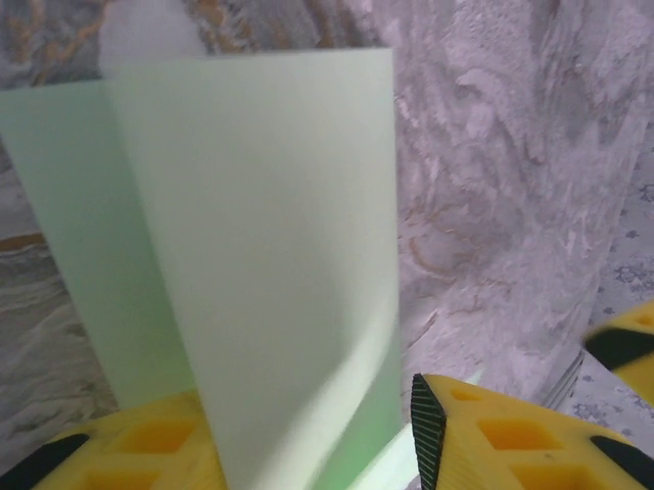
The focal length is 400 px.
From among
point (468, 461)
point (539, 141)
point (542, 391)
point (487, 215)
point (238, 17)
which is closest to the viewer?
point (468, 461)

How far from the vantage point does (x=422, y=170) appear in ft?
0.47

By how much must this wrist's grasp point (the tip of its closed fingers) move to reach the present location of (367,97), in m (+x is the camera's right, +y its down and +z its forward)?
(0.009, -0.076, 0.019)

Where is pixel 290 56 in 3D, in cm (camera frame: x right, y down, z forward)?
(-0.9, -4.2, 8.9)

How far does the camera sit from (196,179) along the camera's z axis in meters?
0.08

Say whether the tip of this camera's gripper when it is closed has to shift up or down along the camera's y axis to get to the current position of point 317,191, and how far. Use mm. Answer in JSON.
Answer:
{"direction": "up", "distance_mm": 49}

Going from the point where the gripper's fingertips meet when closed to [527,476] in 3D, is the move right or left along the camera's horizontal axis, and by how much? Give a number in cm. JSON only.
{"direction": "right", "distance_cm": 2.6}

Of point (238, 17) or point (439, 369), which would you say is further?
point (439, 369)

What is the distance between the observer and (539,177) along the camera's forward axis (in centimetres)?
23.8

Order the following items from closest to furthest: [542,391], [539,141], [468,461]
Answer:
[468,461] < [539,141] < [542,391]

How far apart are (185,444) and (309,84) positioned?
0.08 m

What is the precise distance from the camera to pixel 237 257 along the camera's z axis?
0.304 ft

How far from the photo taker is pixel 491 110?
170 millimetres

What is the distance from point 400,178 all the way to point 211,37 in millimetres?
75

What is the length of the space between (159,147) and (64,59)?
1.9 cm

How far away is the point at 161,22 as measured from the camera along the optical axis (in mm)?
70

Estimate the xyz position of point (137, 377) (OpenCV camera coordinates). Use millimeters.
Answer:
(-41, 27, 83)

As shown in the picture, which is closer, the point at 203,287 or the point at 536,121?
the point at 203,287

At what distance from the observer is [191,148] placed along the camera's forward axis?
0.258 ft

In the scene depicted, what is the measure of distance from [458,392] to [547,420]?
0.054ft

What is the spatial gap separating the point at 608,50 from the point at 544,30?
130 millimetres

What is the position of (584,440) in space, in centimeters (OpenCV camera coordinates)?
(3.8, 3.0, 6.0)

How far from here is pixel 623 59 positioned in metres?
0.31

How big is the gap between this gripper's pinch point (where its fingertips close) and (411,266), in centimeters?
7.5

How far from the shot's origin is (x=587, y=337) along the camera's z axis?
152 mm

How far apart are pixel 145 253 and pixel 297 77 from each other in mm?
52

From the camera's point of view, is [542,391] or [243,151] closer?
[243,151]
